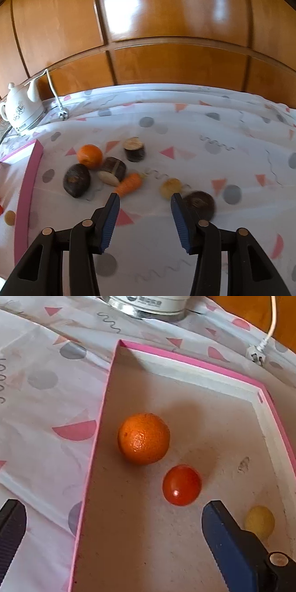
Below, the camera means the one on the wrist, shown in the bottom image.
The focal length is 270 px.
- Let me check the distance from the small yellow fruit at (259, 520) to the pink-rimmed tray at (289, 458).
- about 3.4 inches
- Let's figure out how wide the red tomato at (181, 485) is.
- about 1.2 inches
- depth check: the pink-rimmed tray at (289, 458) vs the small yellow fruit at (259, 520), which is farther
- the pink-rimmed tray
